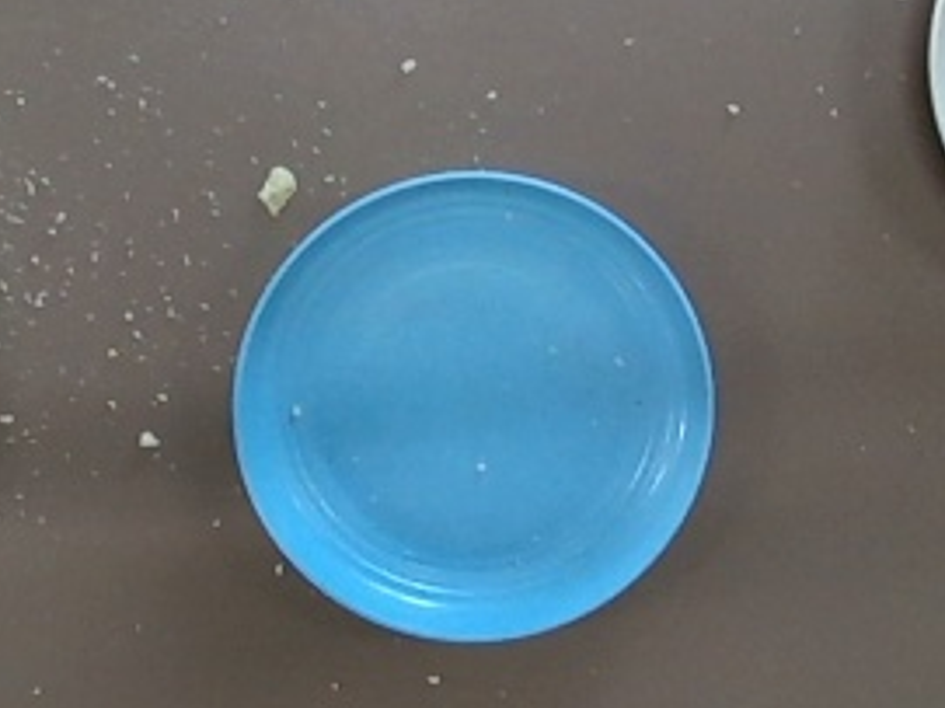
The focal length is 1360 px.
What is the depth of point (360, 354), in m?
0.57
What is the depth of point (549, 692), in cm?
59.4
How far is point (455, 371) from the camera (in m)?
0.57
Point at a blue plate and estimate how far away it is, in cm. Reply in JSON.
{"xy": [472, 371], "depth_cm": 57.3}
